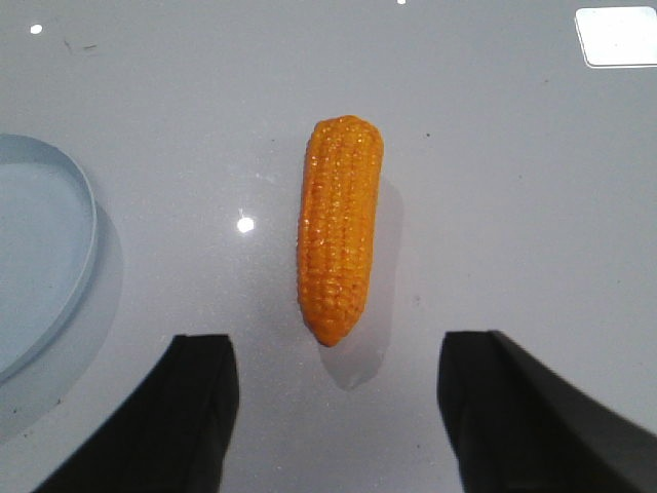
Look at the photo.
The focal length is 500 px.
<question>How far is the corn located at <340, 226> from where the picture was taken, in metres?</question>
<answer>0.264 metres.</answer>
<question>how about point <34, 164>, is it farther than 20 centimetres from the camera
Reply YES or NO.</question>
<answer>YES.</answer>
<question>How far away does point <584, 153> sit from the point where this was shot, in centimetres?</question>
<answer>32.5 centimetres.</answer>
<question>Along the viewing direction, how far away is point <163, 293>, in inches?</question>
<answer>11.8 inches.</answer>
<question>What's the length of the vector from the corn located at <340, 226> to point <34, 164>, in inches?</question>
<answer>9.0 inches.</answer>
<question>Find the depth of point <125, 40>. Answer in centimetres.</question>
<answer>41.1 centimetres.</answer>
